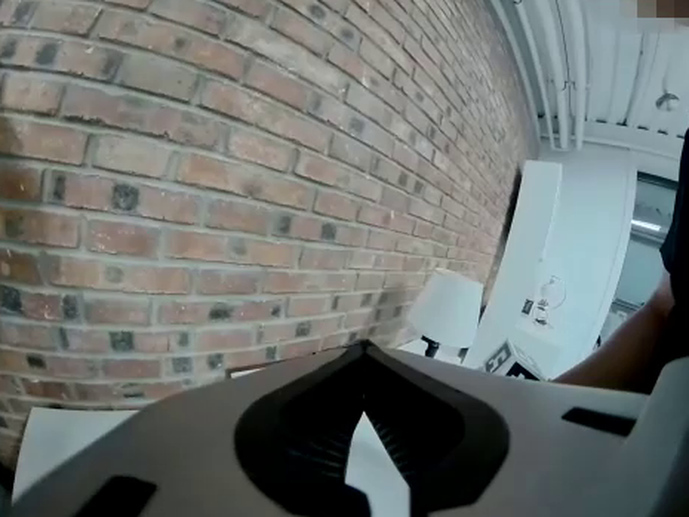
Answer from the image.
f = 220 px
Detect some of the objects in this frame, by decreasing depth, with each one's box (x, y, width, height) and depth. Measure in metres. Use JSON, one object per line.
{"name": "white panel", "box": [464, 160, 98, 207], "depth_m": 1.337}
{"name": "white table lamp", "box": [407, 270, 76, 87], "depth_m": 0.562}

